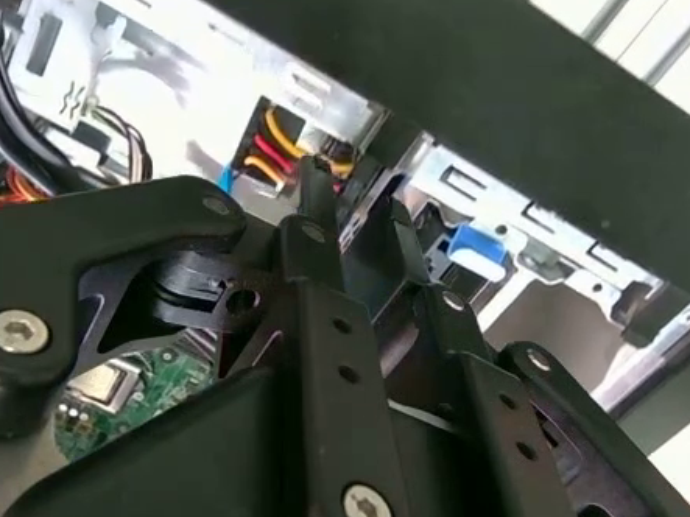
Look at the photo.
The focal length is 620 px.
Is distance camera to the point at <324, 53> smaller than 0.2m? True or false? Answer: true
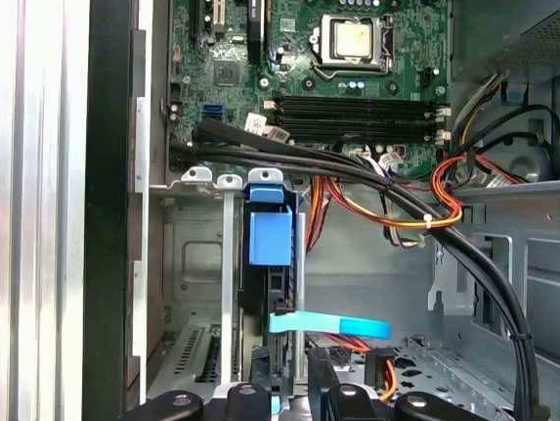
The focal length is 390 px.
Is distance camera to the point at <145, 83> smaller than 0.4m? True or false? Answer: true
